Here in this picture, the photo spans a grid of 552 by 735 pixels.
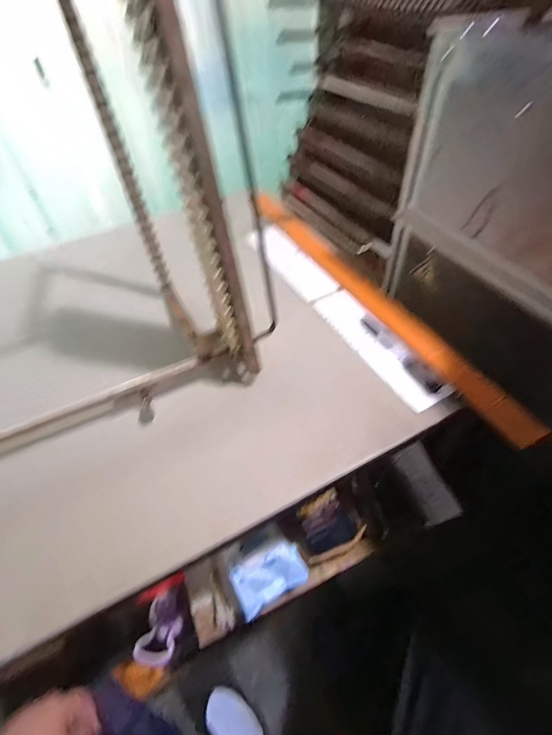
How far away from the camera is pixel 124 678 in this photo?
58.9cm

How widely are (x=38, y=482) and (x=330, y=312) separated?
522 millimetres

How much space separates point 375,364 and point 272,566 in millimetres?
284

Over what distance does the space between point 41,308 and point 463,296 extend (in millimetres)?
586

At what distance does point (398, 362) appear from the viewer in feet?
1.378

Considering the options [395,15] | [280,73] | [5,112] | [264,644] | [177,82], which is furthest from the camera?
[5,112]

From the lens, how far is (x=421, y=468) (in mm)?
527

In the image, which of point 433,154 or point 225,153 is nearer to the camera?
point 225,153

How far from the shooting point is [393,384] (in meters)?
0.403

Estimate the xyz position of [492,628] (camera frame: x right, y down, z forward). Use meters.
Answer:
(0.256, 0.308, 0.426)

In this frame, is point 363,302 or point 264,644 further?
point 264,644

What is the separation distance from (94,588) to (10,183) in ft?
3.848

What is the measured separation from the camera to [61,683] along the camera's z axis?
0.519 m

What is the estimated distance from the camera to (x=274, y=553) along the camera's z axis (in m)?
0.456

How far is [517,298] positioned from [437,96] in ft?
0.750

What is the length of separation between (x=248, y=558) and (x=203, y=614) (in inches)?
4.21

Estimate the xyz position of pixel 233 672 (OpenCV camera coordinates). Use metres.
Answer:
(-0.097, 0.694, 0.823)

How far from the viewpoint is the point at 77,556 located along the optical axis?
0.560m

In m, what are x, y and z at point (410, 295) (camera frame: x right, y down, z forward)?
(0.193, -0.102, 0.515)

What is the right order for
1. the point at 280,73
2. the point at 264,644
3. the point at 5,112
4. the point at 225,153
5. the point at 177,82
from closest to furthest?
the point at 177,82, the point at 225,153, the point at 280,73, the point at 264,644, the point at 5,112

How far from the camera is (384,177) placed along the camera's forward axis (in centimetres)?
65.0

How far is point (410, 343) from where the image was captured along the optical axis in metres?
0.431

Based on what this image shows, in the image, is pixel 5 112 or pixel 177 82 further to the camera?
pixel 5 112
